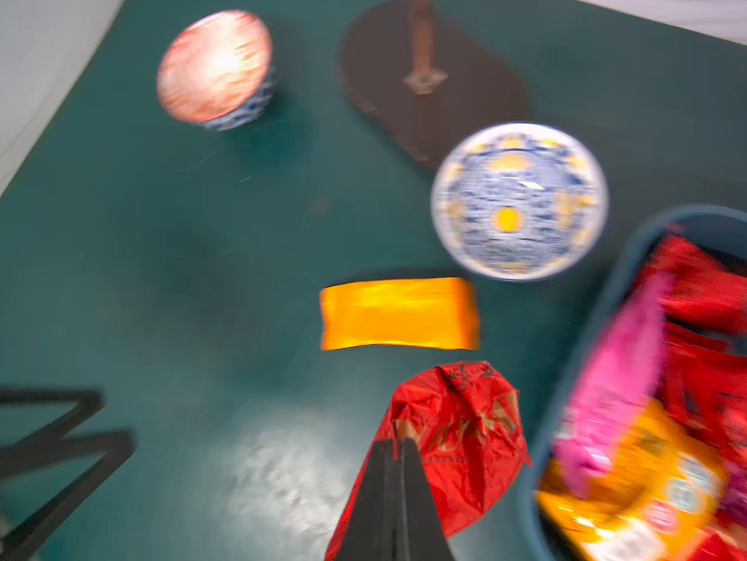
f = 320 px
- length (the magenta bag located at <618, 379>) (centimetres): 15.3
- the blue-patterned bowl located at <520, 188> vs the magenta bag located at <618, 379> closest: magenta bag
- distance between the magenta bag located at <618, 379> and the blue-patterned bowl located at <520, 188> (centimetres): 15.7
